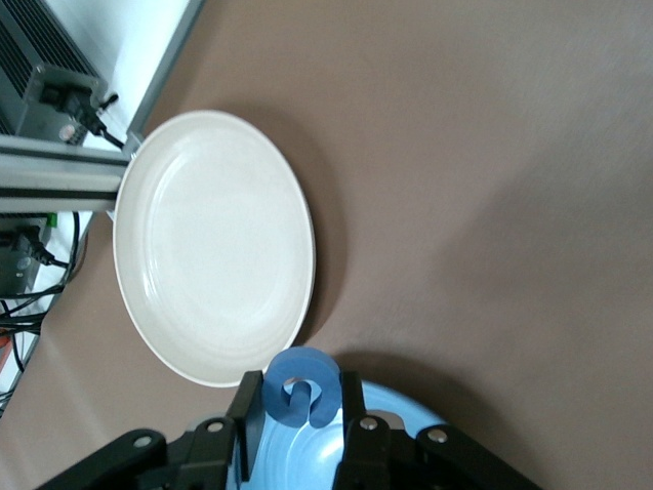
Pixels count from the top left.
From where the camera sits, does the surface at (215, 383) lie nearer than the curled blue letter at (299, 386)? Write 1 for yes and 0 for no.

0

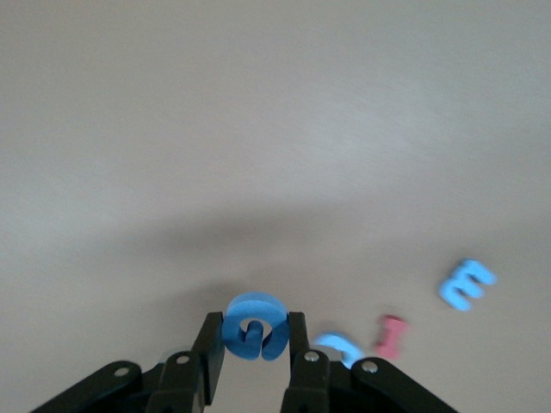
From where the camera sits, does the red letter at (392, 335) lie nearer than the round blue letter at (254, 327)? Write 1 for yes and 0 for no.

0

